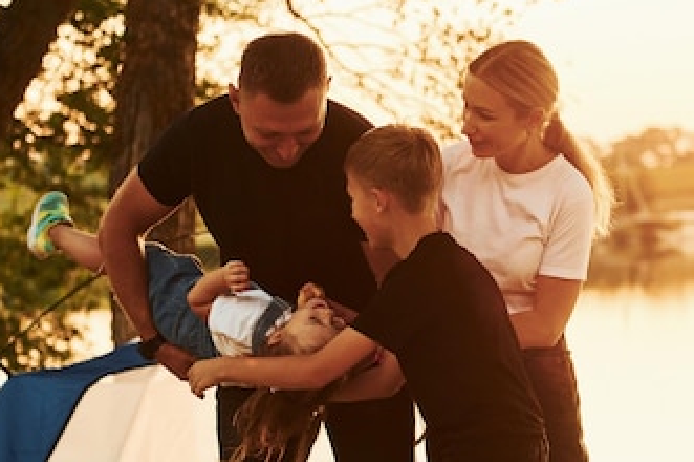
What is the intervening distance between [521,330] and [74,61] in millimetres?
9130

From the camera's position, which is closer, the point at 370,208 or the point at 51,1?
the point at 370,208

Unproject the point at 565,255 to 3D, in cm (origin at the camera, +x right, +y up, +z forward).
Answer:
(48, -5, 421)

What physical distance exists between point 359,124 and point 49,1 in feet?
19.3

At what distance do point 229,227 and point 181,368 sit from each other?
1.40 feet

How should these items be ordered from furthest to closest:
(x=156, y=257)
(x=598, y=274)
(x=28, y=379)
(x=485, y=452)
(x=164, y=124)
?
1. (x=598, y=274)
2. (x=164, y=124)
3. (x=28, y=379)
4. (x=156, y=257)
5. (x=485, y=452)

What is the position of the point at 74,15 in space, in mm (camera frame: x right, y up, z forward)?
(-1780, 1403, 12739)

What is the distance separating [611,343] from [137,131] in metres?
32.8

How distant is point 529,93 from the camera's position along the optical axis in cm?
415

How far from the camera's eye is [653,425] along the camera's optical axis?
26.8 metres

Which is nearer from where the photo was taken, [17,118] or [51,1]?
[51,1]

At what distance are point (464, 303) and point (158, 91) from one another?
5157 millimetres

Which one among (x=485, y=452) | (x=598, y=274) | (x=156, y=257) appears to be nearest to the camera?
(x=485, y=452)

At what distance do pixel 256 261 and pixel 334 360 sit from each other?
16.2 inches

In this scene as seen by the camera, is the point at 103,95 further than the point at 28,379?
Yes

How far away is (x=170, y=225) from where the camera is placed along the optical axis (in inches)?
336

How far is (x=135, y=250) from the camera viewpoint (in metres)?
4.45

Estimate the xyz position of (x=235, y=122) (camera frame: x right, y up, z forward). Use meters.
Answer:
(-0.24, 0.23, 4.17)

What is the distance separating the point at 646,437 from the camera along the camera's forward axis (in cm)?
2534

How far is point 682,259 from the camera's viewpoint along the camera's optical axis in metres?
78.8

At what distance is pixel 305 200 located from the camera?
412 centimetres

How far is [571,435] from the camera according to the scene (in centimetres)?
428

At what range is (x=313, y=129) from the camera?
4026 millimetres
